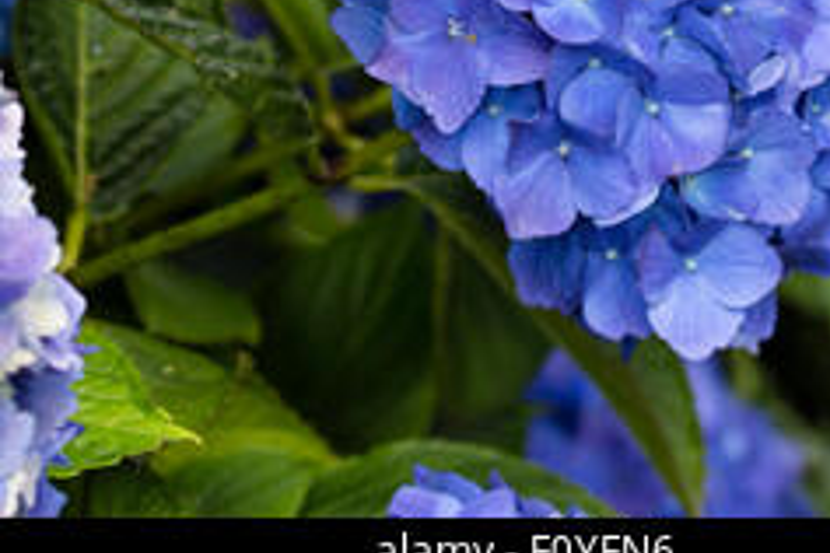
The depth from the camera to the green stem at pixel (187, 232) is 96 cm.
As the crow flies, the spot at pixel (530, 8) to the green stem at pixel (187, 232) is 14 cm.
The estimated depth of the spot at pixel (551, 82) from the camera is 88 cm.
